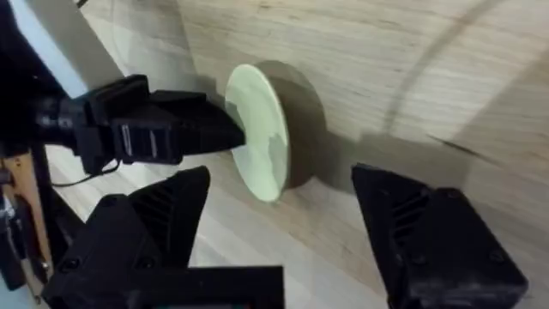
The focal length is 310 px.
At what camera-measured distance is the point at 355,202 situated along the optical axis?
245 millimetres

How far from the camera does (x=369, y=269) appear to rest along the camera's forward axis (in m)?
0.25

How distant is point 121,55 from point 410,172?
0.39m

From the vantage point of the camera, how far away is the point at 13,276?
6.370 feet

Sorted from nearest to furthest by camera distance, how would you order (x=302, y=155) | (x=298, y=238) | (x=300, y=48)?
(x=300, y=48) → (x=302, y=155) → (x=298, y=238)

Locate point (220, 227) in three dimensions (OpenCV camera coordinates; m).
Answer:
(-0.067, 0.092, 0.369)

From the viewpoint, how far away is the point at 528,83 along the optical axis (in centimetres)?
16.3

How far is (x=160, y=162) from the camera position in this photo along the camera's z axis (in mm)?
258

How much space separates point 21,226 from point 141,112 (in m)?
1.57

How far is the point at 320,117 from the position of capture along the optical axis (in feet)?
0.81

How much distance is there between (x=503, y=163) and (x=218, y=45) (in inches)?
9.68

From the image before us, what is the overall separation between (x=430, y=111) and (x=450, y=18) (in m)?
0.05

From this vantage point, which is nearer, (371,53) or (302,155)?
(371,53)

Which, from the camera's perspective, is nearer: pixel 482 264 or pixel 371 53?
pixel 482 264

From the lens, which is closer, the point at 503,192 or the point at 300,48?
the point at 503,192

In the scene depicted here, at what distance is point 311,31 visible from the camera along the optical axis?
0.23 meters

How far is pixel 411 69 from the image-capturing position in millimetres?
197

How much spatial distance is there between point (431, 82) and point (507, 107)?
41mm

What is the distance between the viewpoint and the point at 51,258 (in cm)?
131.4

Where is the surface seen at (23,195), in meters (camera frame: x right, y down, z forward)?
(-1.103, 0.196, 1.356)

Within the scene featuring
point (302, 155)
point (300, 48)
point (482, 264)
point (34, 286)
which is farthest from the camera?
point (34, 286)

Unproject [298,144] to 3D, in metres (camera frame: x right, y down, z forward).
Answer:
(0.018, -0.005, 0.267)
